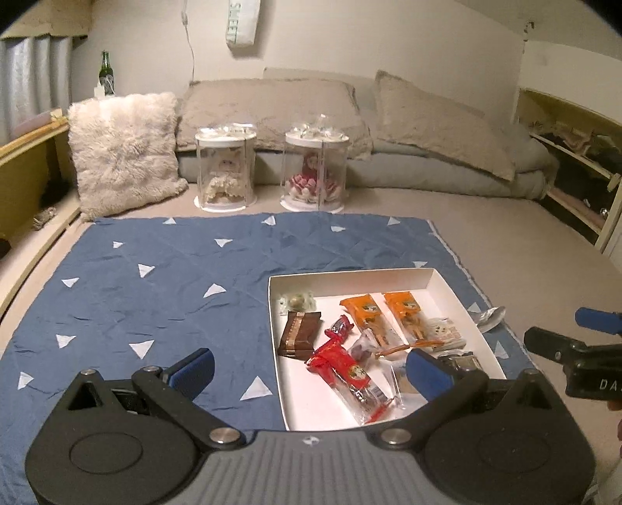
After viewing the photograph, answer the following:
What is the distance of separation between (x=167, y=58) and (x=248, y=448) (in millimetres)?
1483

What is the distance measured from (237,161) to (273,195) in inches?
7.63

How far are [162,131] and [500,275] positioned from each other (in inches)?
43.10

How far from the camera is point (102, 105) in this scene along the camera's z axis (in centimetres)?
57.7

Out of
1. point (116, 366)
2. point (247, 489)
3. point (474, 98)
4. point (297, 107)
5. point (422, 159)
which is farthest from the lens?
point (474, 98)

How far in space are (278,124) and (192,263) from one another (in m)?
0.626

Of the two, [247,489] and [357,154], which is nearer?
[247,489]

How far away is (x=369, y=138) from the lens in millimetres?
1007

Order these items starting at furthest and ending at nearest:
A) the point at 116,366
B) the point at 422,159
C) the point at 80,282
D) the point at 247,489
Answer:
1. the point at 422,159
2. the point at 80,282
3. the point at 116,366
4. the point at 247,489

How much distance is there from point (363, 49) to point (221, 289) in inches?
50.61

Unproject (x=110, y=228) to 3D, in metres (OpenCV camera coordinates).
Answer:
(-0.537, -0.150, 0.640)

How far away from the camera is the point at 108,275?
0.513 m

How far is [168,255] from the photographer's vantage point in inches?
23.70

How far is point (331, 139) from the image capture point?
0.747m

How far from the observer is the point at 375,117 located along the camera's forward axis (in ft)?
3.555

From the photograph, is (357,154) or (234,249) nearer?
(234,249)

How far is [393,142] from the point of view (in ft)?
3.336

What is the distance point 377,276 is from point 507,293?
0.376 meters

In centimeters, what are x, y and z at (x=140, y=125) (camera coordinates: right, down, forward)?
(-51.3, -48.1, 67.3)

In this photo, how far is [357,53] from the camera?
40.76 inches

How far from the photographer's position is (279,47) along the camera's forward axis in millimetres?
973

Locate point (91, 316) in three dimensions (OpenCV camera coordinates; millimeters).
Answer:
(-406, 58, 425)

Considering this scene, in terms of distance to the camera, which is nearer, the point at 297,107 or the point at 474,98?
the point at 297,107
